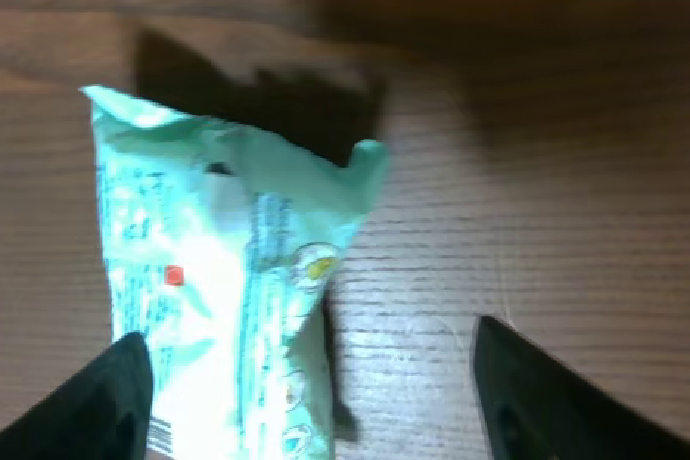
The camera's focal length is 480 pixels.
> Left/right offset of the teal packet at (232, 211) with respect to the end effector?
Left 1.4 cm
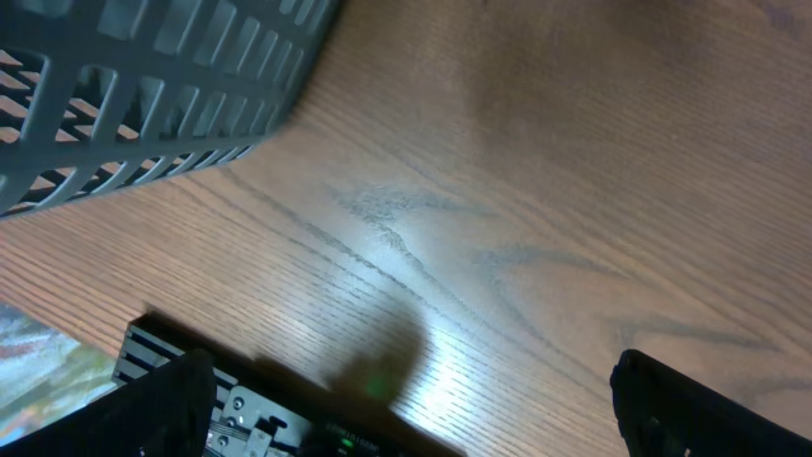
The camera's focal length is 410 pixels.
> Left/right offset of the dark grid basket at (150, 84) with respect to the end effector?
Left 9.8 cm
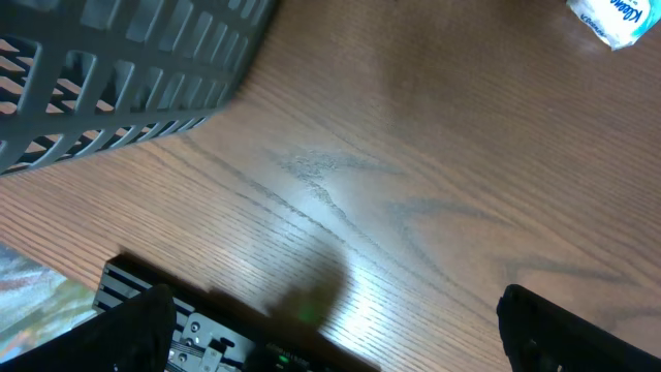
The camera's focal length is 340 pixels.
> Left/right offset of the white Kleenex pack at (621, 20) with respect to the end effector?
Right 20.2 cm
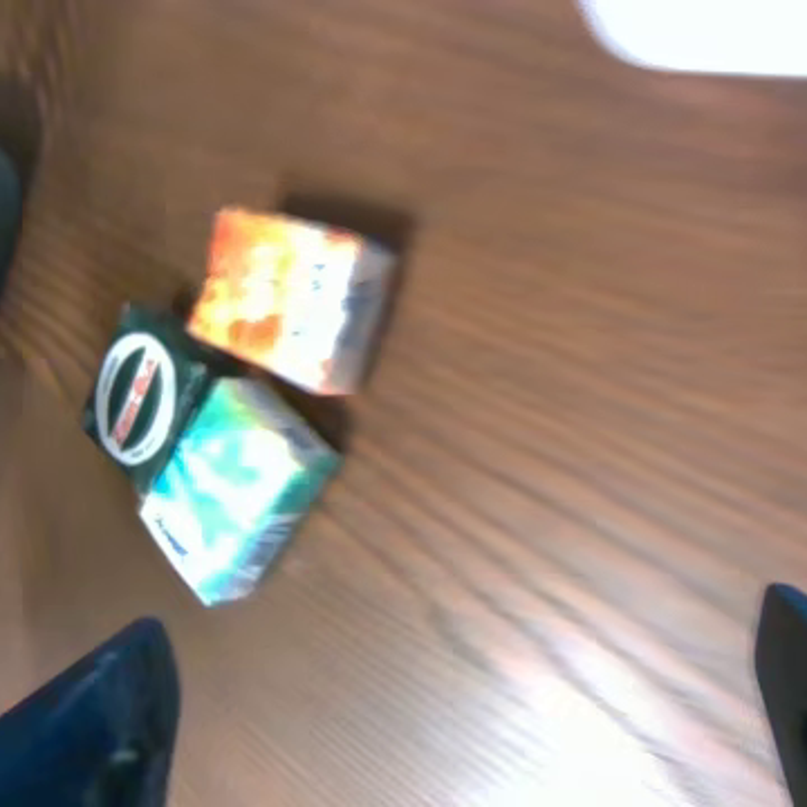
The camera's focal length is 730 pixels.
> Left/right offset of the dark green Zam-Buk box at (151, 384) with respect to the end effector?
Left 12.4 cm
